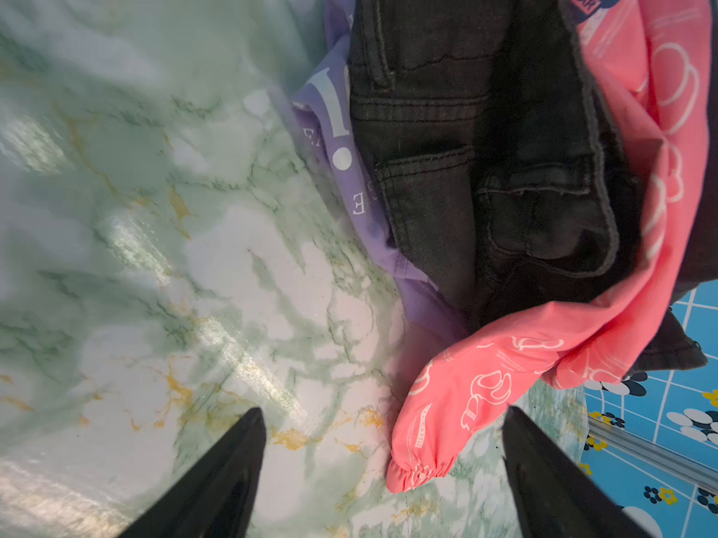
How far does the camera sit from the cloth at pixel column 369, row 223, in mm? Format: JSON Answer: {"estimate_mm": 172}
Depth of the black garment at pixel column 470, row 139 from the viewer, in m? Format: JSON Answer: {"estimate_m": 0.170}
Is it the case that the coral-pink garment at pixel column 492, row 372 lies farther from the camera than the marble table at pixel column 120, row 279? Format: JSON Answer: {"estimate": true}
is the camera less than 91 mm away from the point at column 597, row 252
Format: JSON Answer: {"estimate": false}
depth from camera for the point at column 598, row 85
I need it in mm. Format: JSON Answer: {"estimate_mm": 119}
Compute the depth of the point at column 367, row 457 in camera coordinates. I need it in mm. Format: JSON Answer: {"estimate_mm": 241}
